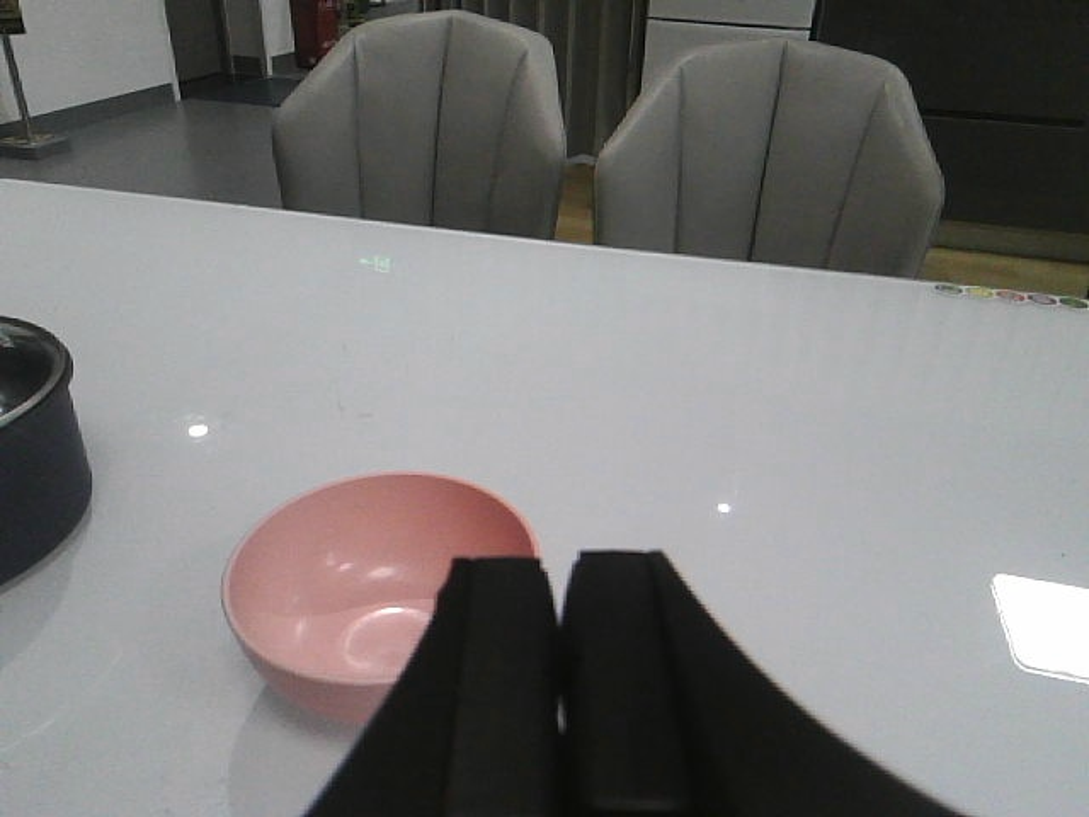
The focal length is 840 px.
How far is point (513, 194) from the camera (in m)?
1.32
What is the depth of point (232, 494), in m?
0.49
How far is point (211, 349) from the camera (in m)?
0.66
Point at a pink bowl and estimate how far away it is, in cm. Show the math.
Pixel: (366, 581)
Endpoints: (260, 673), (458, 481)
Size in pixels = sqrt((458 - 260)^2 + (673 - 481)^2) = 276 px
Physical size ≈ 13.0 cm
Depth = focal length * physical size / size in pixels = 840 * 13.0 / 276 = 39.6 cm
